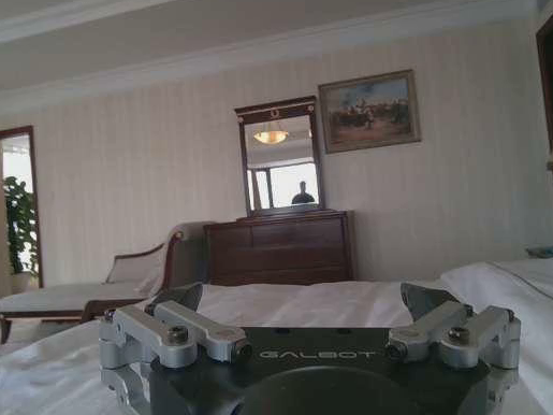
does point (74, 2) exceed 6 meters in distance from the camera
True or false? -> False
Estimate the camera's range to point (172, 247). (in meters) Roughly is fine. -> 3.16 meters
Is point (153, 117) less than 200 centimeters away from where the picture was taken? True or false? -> False
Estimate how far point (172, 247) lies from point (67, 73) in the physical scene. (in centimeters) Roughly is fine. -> 217 centimeters
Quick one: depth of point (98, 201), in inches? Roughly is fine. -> 164 inches
